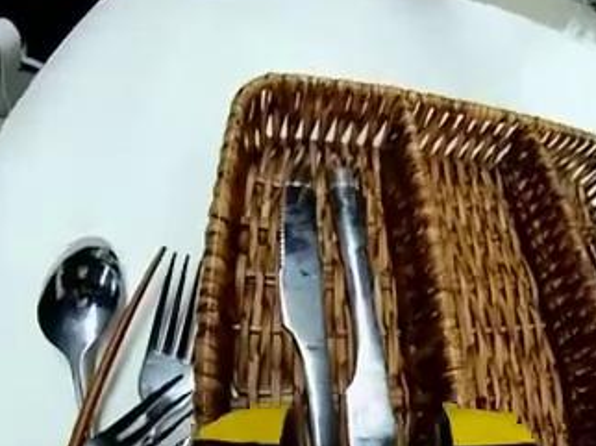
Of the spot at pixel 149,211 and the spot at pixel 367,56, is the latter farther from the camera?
Yep.
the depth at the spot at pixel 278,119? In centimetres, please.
That's 21.0cm.
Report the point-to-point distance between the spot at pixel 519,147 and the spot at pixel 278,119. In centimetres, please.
Somewhere around 14.6cm.
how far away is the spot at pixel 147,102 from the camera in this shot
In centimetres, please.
It's about 24.6cm away.
